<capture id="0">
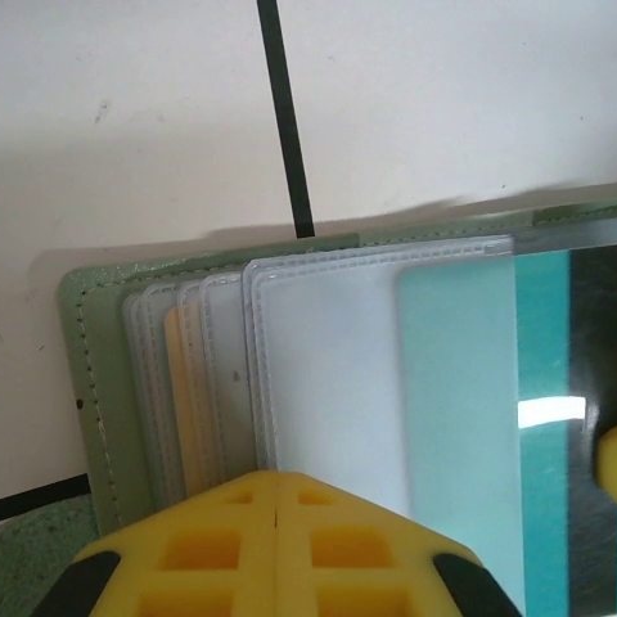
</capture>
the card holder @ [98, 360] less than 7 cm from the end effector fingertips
Yep
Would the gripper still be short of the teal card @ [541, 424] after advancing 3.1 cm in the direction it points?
Nope
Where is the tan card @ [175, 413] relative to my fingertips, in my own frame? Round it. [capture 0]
2 cm left, then 2 cm up, then 0 cm forward
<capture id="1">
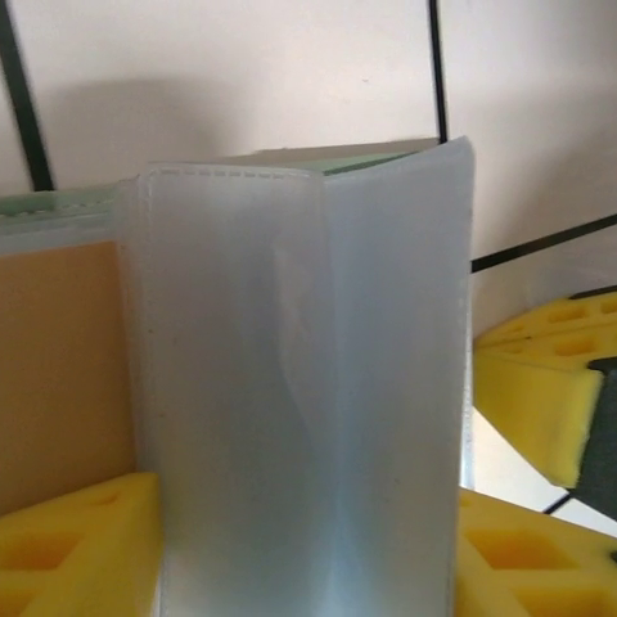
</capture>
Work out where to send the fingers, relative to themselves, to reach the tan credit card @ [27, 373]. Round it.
4 cm left, then 3 cm up, then 0 cm forward
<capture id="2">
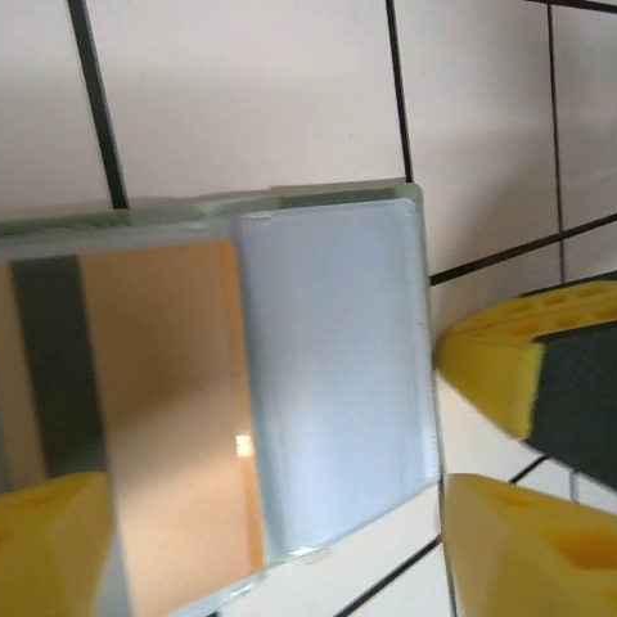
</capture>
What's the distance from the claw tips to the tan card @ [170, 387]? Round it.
4 cm
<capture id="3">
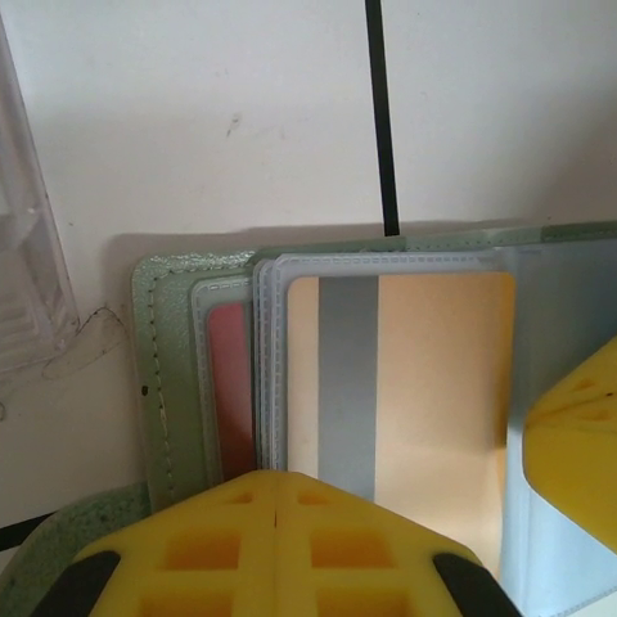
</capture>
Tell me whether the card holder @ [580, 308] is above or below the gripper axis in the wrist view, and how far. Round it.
2 cm up
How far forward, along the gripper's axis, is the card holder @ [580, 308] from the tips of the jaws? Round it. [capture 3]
4 cm
